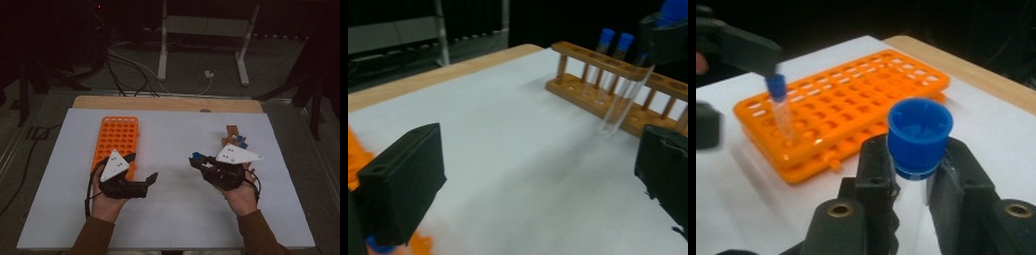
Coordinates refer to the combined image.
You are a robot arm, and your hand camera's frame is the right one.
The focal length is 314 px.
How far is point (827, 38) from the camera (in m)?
1.302
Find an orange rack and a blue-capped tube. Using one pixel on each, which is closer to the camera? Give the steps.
Orange rack: pixel (851, 110), depth ≈ 34.4 cm
Blue-capped tube: pixel (918, 182), depth ≈ 8.8 cm
Comparison: 8.8 < 34.4
Closer to the camera: blue-capped tube
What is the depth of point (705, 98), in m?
0.453
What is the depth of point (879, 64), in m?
0.434
